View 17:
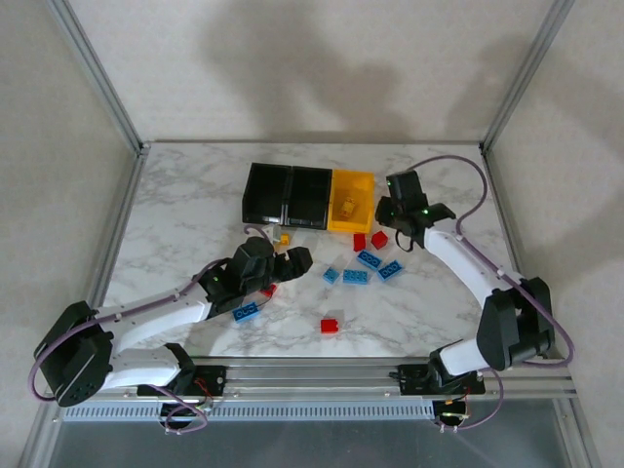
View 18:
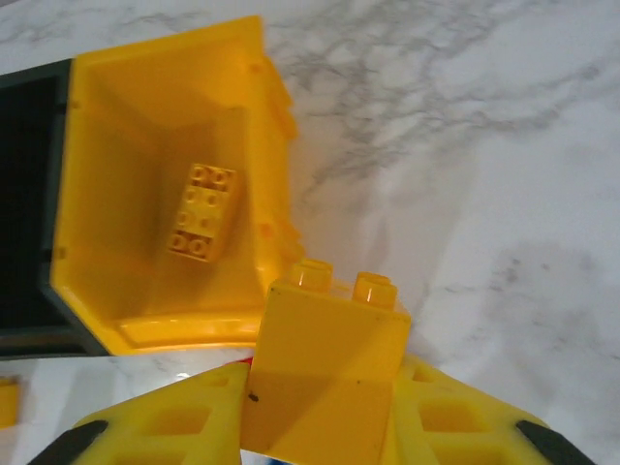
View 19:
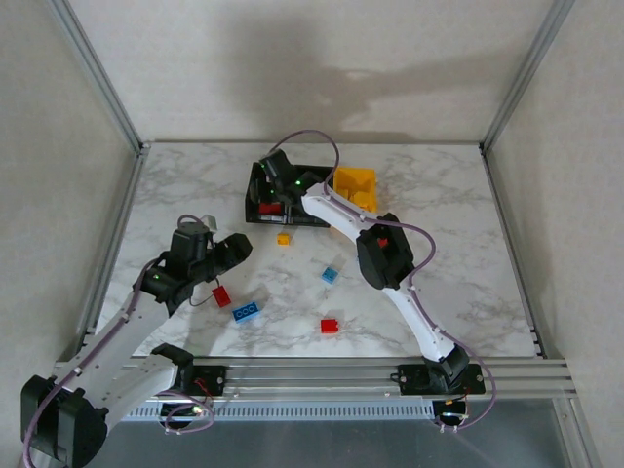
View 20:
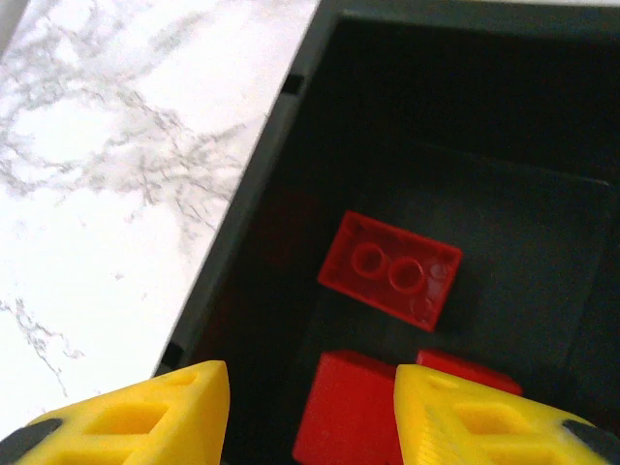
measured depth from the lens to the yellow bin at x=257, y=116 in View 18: 19.7 centimeters
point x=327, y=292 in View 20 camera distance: 17.6 centimeters
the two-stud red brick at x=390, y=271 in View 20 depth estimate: 14.5 centimeters
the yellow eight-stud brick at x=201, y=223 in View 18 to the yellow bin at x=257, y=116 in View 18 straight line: 8.5 centimeters
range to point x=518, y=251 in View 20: 15.3 centimeters
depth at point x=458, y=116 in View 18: 25.1 centimeters
